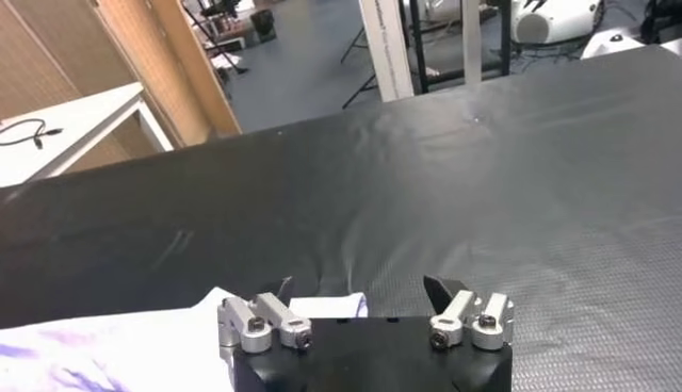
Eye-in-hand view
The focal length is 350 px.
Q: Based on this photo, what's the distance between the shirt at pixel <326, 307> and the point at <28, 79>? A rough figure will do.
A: 2586 millimetres
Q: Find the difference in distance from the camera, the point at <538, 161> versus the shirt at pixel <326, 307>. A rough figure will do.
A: 64 millimetres
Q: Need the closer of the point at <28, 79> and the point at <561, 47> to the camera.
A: the point at <28, 79>
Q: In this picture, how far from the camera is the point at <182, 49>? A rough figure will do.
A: 2129 millimetres
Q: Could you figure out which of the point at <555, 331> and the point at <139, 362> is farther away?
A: the point at <139, 362>
